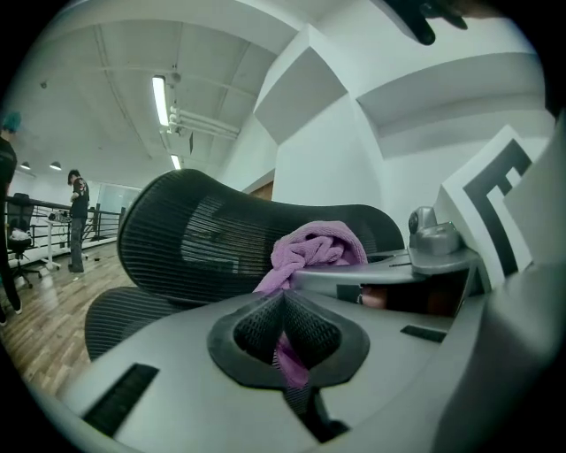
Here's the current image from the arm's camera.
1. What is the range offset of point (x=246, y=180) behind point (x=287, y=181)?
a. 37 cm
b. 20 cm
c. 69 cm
c.
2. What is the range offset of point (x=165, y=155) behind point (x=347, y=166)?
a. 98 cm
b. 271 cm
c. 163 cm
b.
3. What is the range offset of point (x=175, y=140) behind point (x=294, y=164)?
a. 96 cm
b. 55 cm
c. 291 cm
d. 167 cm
d.
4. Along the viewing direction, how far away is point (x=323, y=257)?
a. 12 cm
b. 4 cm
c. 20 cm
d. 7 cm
a.
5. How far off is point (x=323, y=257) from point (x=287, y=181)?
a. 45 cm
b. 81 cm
a.
